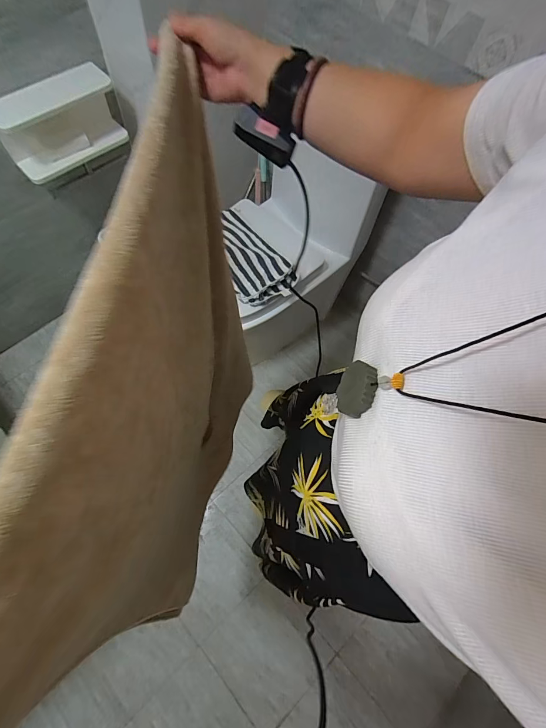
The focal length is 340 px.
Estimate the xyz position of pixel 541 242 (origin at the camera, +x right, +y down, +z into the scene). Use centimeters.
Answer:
(14.0, -6.3, 19.0)

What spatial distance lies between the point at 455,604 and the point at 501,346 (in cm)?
12.6

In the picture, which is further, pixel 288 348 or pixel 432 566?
pixel 288 348

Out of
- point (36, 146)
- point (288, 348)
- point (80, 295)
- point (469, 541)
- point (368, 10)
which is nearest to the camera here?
point (469, 541)

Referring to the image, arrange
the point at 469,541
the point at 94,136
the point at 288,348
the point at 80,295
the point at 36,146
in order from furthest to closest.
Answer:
the point at 288,348 → the point at 94,136 → the point at 36,146 → the point at 80,295 → the point at 469,541

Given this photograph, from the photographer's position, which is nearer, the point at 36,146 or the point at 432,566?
the point at 432,566

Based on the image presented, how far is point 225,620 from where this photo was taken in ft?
3.522

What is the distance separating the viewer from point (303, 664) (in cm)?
104.7

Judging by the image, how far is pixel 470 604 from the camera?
0.146 metres

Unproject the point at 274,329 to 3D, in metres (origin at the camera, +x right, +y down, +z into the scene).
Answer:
(0.002, -0.143, 1.457)

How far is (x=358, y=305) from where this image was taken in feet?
5.150

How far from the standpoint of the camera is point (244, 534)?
1175 millimetres

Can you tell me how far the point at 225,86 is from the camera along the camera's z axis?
0.413m

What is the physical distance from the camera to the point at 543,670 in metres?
0.129

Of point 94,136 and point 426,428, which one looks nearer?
point 426,428

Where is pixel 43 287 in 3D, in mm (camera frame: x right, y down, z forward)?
(-910, -301, 1314)

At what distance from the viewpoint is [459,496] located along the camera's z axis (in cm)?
16.3

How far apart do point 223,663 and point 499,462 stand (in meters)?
1.268

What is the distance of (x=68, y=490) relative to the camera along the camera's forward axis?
0.807 feet

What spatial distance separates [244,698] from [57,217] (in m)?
1.665

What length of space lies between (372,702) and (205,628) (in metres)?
0.543

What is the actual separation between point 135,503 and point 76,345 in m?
0.189

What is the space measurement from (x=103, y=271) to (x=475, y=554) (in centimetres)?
30.9
